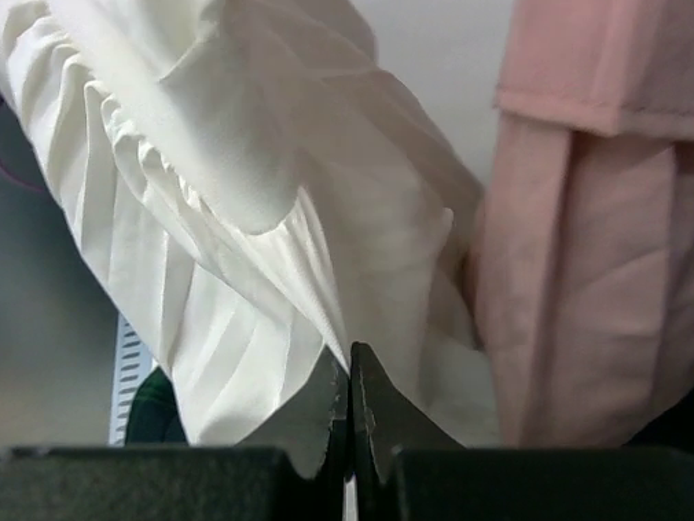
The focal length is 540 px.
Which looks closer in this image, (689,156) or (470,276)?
(689,156)

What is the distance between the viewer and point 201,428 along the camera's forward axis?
17.5 centimetres

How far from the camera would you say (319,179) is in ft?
0.495

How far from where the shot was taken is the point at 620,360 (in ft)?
0.449

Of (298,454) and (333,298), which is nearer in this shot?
(298,454)

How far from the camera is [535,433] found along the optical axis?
14.6cm

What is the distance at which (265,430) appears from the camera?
0.086 metres

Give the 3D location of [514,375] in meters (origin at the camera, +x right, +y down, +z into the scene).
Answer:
(0.046, 0.031, 0.144)

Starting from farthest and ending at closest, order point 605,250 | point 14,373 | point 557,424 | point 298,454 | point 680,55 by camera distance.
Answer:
point 14,373
point 557,424
point 605,250
point 680,55
point 298,454

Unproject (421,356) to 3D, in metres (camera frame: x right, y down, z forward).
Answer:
(0.020, 0.027, 0.147)

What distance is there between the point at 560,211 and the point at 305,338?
7.1cm

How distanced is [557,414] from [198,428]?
113mm

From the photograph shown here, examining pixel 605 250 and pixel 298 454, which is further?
pixel 605 250

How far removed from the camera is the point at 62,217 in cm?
60.2

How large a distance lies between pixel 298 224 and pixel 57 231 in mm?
548

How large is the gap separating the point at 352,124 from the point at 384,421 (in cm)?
10.0

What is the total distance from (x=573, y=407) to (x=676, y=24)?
0.098 m

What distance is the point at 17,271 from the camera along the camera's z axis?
1.940 ft

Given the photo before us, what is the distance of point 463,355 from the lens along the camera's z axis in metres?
0.150

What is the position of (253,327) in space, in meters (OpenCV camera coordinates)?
(-0.028, 0.020, 0.161)

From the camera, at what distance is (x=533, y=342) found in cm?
13.8

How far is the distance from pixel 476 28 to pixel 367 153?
370mm

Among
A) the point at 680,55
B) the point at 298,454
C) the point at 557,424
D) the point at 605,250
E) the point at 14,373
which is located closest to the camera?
the point at 298,454
